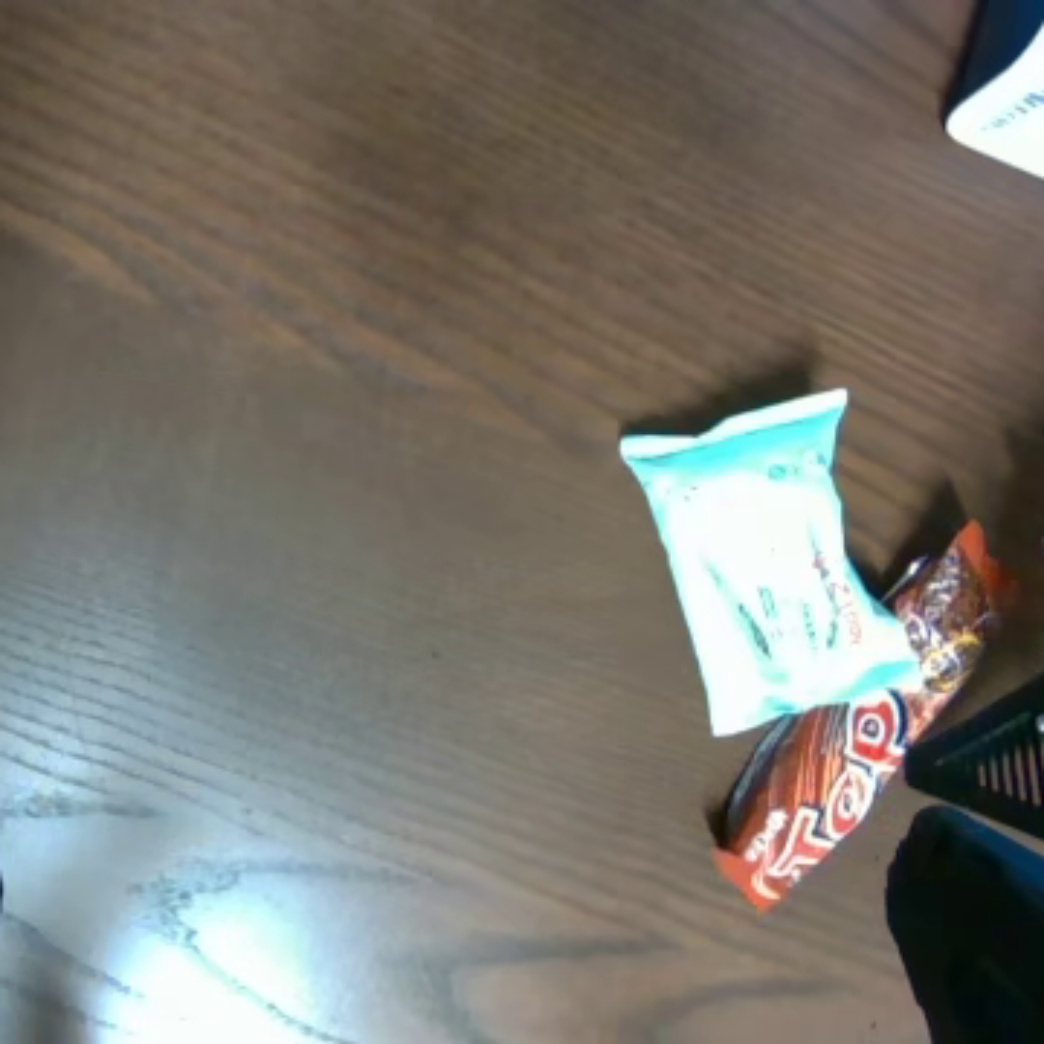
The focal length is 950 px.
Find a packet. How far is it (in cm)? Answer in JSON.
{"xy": [796, 639], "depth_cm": 37.7}
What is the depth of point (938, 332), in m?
0.410
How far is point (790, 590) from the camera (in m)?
0.374
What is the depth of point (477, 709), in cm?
38.3
